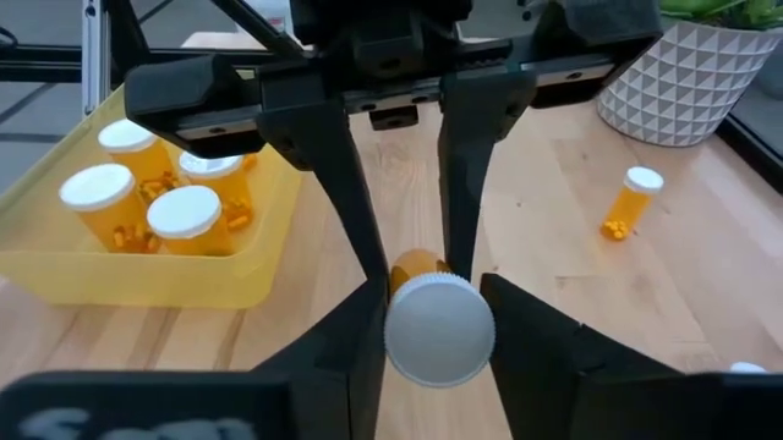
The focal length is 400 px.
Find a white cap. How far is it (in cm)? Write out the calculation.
Position in the image: (438, 331)
Edge pixels: (439, 274), (439, 386)
Size in pixels = 386 - 274 = 112 px
Physical size: about 2.6 cm
Depth = focal length * physical size / size in pixels = 400 * 2.6 / 112 = 9.3 cm
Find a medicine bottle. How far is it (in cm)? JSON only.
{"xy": [186, 220], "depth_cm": 25.4}
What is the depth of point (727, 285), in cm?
30.6
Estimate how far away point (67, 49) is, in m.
0.543
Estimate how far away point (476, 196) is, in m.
0.140
